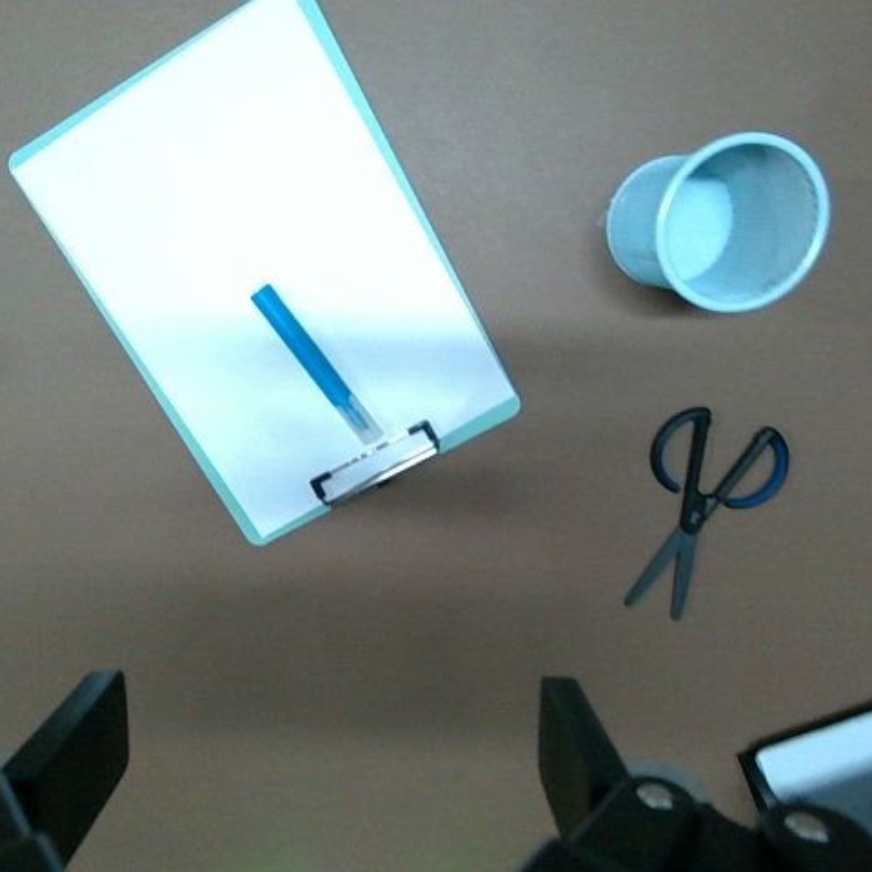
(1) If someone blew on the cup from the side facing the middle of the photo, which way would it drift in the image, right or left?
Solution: Right
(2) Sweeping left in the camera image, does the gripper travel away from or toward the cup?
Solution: Away from
